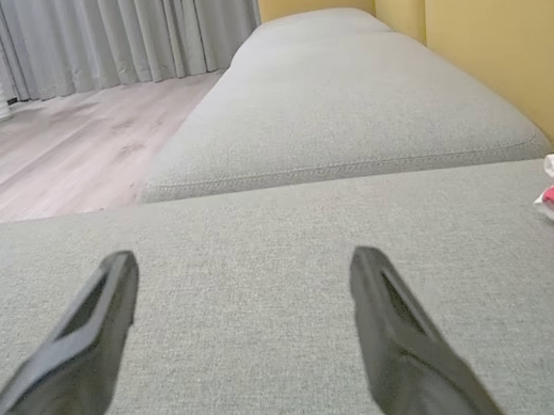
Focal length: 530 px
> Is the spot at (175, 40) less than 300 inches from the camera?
Yes
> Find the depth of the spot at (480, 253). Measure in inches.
13.3 inches
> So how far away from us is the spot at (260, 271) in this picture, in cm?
34.4 centimeters
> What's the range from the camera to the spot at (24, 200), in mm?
1794 millimeters
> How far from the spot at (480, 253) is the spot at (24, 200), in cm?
178.0 centimeters
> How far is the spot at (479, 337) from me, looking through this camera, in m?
0.267 meters
